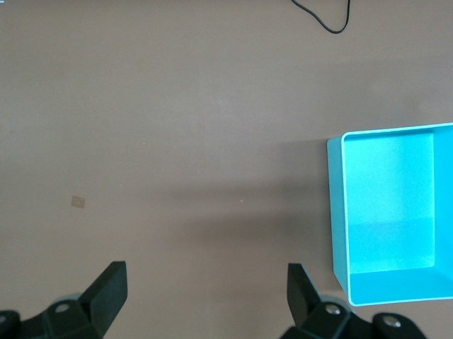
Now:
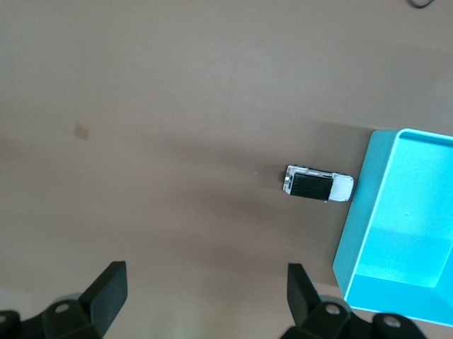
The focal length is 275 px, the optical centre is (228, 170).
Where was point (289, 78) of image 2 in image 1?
[246, 114]
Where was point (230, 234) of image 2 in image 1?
[231, 263]
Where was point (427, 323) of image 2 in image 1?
[438, 301]
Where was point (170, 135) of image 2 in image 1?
[157, 185]
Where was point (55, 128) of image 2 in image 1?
[54, 204]
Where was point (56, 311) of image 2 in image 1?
on the gripper
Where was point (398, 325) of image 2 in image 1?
on the gripper
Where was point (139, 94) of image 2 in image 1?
[123, 157]
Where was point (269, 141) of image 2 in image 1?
[244, 170]
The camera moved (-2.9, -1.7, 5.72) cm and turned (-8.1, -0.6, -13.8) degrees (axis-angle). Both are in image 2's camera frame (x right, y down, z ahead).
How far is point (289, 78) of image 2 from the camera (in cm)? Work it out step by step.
Match in image 1: (246, 114)
Lens distortion: small
Without the rotation = (246, 114) rotated by (8.1, 0.6, 13.8) degrees = (268, 79)
Shift in x = 268 − 289 = -21 px
Pixels from centre = 268 − 228 = 40 px
Depth = (focal length × move right − pixels from centre × move ahead) / shift = (275 × (-2.9) − 40 × 5.72) / (-21) = (-797.5 − 228.8) / (-21) = -1026.3 / (-21) = 48.9 cm
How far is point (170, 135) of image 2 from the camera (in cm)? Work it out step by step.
Match in image 1: (157, 185)
Lens distortion: small
Without the rotation = (157, 185) rotated by (8.1, 0.6, 13.8) degrees = (163, 129)
Shift in x = 163 − 170 = -7 px, too small to triangulate
Depth by eye ≈ 52.4 cm
